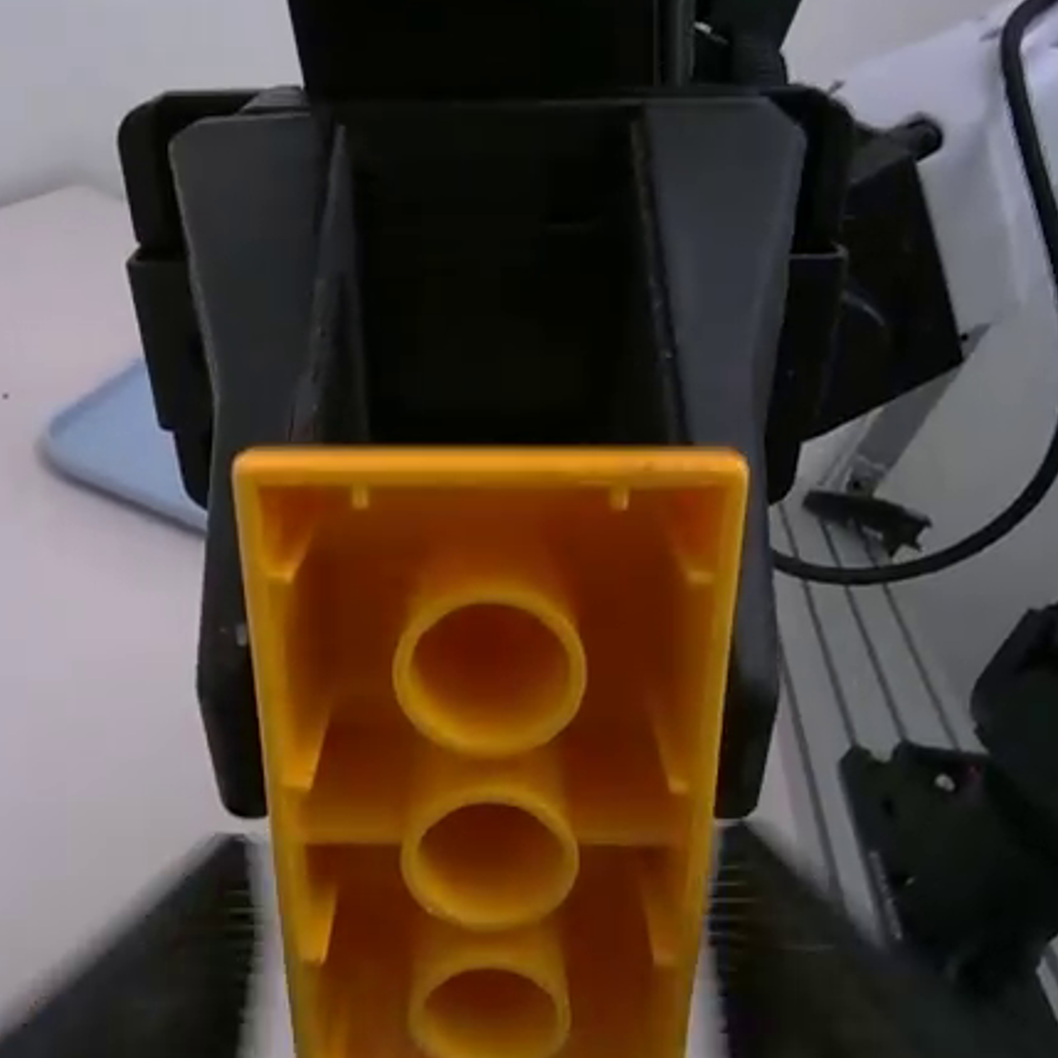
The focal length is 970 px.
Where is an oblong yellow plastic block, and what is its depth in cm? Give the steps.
Position in the image: (492, 630)
Endpoints: (267, 780), (713, 780)
Size in pixels = 713 - 267 = 446 px
Physical size ≈ 3.3 cm
Depth = focal length · physical size / size in pixels = 970 · 3.3 / 446 = 7.2 cm
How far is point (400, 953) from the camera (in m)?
0.08
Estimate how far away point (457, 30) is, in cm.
14.0
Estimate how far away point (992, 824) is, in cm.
39.9
